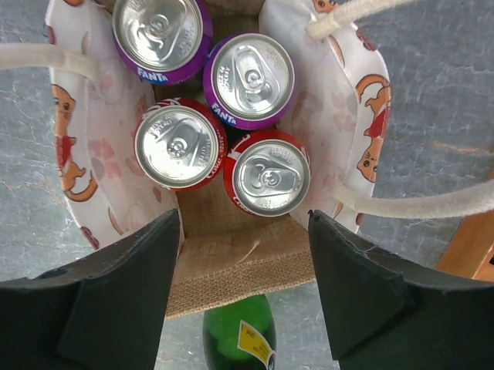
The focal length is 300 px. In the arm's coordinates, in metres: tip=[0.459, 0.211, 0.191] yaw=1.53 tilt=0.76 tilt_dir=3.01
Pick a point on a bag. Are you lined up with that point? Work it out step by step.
Bag: pixel (237, 254)
Spot straight below the gripper: (235, 198)
Offset right in the picture ≈ 0.002 m
Offset up in the picture ≈ -0.048 m
Picture right, in the arm's axes = (cos(yaw), sin(yaw)) = (cos(1.53), sin(1.53)) = (0.041, 0.999)
Picture up, in the arm's axes = (-sin(yaw), cos(yaw)) = (-0.999, 0.041)
Move = offset right × picture right + offset up × picture up = 0.002 × (0.041, 0.999) + (-0.048) × (-0.999, 0.041) = (0.048, 0.000) m
Target = tip + move = (0.459, 0.211) + (0.048, 0.000) = (0.507, 0.211) m
Length of the move = √(0.048² + 0.000²) = 0.048 m
Lined up (within 0.02 m)? 0.048 ≥ 0.02, so no
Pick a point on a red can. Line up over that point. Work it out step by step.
Red can: pixel (266, 173)
Spot straight below the gripper: (235, 198)
Offset right in the picture ≈ 0.021 m
Offset up in the picture ≈ 0.018 m
Picture right, in the arm's axes = (cos(yaw), sin(yaw)) = (cos(1.53), sin(1.53)) = (0.041, 0.999)
Picture up, in the arm's axes = (-sin(yaw), cos(yaw)) = (-0.999, 0.041)
Move = offset right × picture right + offset up × picture up = 0.021 × (0.041, 0.999) + 0.018 × (-0.999, 0.041) = (-0.017, 0.022) m
Target = tip + move = (0.459, 0.211) + (-0.017, 0.022) = (0.442, 0.233) m
Length of the move = √((-0.017)² + 0.022²) = 0.028 m
Already lined up (within 0.02 m)? 0.028 ≥ 0.02, so no
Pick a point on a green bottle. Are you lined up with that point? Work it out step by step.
Green bottle: pixel (239, 334)
Spot straight below the gripper: (235, 198)
Offset right in the picture ≈ 0.004 m
Offset up in the picture ≈ -0.113 m
Picture right, in the arm's axes = (cos(yaw), sin(yaw)) = (cos(1.53), sin(1.53)) = (0.041, 0.999)
Picture up, in the arm's axes = (-sin(yaw), cos(yaw)) = (-0.999, 0.041)
Move = offset right × picture right + offset up × picture up = 0.004 × (0.041, 0.999) + (-0.113) × (-0.999, 0.041) = (0.113, -0.001) m
Target = tip + move = (0.459, 0.211) + (0.113, -0.001) = (0.572, 0.210) m
Length of the move = √(0.113² + (-0.001)²) = 0.113 m
Lined up (within 0.02 m)? 0.113 ≥ 0.02, so no
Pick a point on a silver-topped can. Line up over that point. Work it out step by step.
Silver-topped can: pixel (249, 73)
Spot straight below the gripper: (235, 198)
Offset right in the picture ≈ 0.009 m
Offset up in the picture ≈ 0.082 m
Picture right, in the arm's axes = (cos(yaw), sin(yaw)) = (cos(1.53), sin(1.53)) = (0.041, 0.999)
Picture up, in the arm's axes = (-sin(yaw), cos(yaw)) = (-0.999, 0.041)
Move = offset right × picture right + offset up × picture up = 0.009 × (0.041, 0.999) + 0.082 × (-0.999, 0.041) = (-0.082, 0.012) m
Target = tip + move = (0.459, 0.211) + (-0.082, 0.012) = (0.377, 0.223) m
Length of the move = √((-0.082)² + 0.012²) = 0.083 m
Already lined up (within 0.02 m)? 0.083 ≥ 0.02, so no
